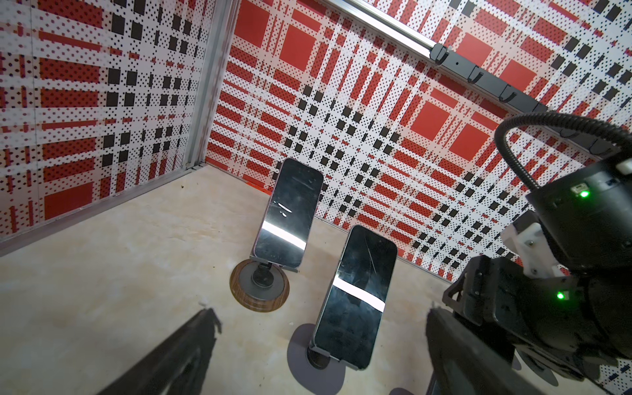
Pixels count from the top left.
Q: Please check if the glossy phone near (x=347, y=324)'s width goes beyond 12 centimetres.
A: No.
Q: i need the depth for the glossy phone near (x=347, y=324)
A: 26.0 centimetres, roughly.
